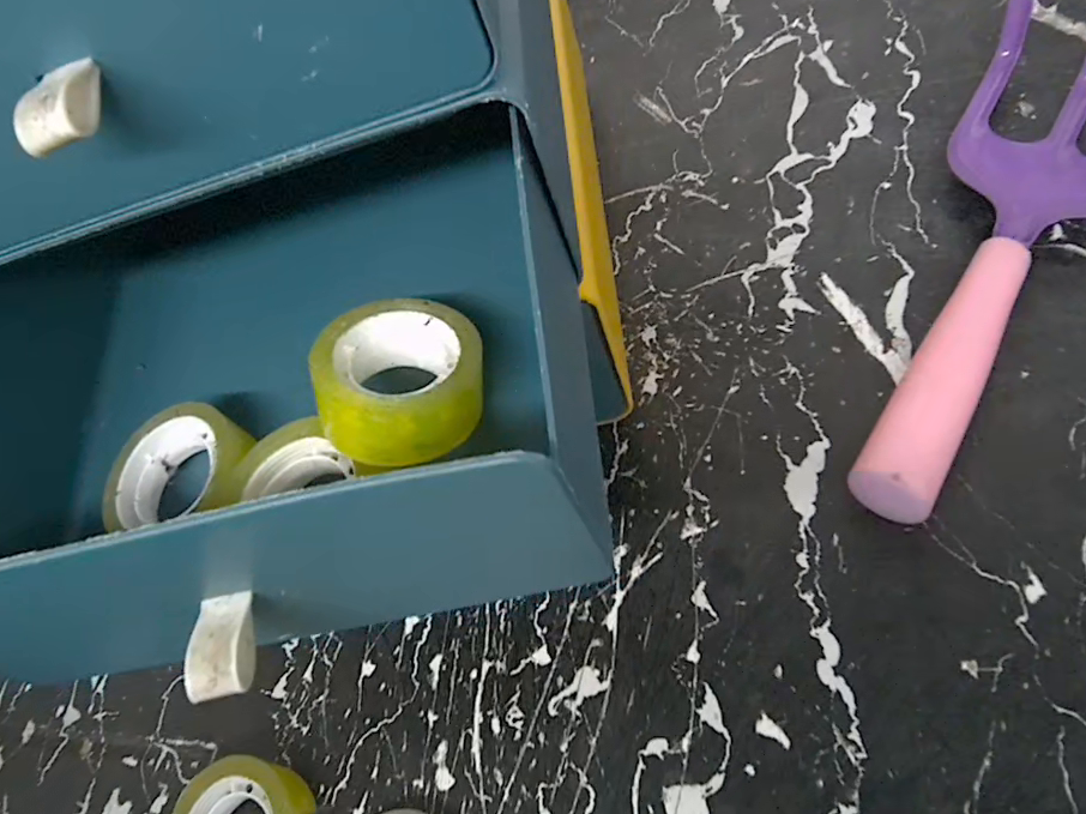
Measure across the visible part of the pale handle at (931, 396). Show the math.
True size ≈ 10.4 cm
Opposite edges: (881, 514), (1001, 237)
Size in the image = sqrt((1001 - 881)^2 + (514 - 237)^2) = 302 px
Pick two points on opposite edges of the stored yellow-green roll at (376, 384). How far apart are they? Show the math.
True size ≈ 4.4 cm
Opposite edges: (313, 389), (481, 377)
Size in the image = sqrt((481 - 313)^2 + (389 - 377)^2) = 168 px
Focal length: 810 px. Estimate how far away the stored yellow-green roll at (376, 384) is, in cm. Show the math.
Depth = focal length * true size / size in the image = 810 * 4.4 / 168 = 21.2 cm
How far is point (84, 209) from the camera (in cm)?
20.9
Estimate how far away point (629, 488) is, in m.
0.300
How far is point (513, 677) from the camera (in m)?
0.279
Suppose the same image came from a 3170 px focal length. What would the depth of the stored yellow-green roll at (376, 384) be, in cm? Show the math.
Depth = focal length * true size / size in the image = 3170 * 4.4 / 168 = 83.0 cm
